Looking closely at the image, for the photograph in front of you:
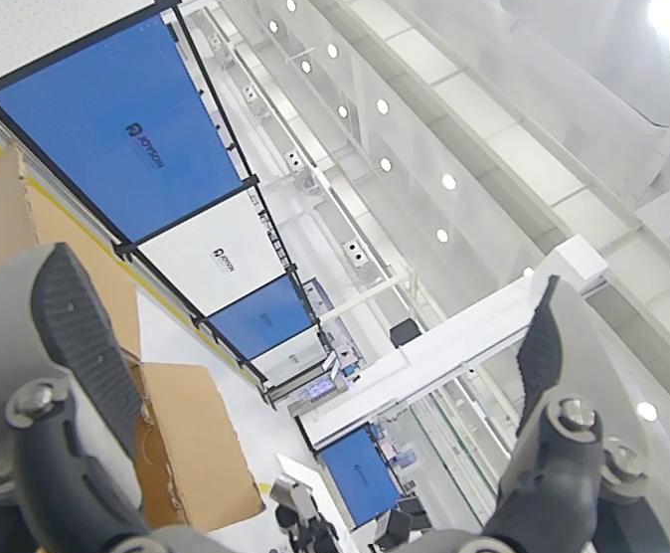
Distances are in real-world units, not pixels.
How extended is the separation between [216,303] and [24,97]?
2.742m

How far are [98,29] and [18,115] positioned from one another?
64.6 centimetres

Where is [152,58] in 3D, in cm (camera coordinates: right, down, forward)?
(-99.9, -120.0, 249.6)

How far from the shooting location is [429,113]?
833.8cm

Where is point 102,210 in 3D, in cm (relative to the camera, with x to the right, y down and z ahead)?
(-158.7, -45.3, 315.0)

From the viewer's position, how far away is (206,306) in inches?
185.45

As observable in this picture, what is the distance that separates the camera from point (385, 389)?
7210 mm

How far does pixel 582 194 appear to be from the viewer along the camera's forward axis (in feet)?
22.985

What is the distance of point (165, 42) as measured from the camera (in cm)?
246.1

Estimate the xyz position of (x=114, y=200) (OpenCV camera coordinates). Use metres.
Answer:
(-1.496, -0.519, 3.135)

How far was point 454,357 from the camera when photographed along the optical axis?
714.3 centimetres

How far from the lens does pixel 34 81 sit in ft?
7.466

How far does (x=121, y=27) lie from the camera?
2.287 m

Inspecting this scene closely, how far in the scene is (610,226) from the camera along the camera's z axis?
6804 mm
